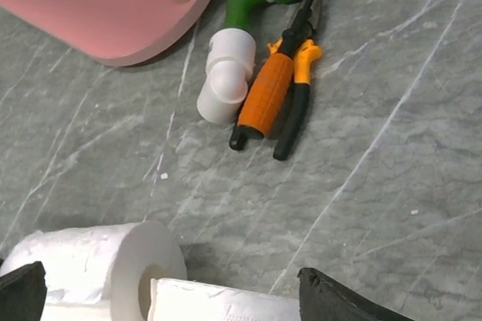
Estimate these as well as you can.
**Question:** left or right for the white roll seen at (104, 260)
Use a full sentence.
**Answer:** With respect to the fingers, the white roll seen at (104, 260) is located on the left.

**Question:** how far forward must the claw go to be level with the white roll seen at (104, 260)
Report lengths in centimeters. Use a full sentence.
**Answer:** In the pointing direction, the distance still to close between the jaws and the white roll seen at (104, 260) is 7.4 centimeters.

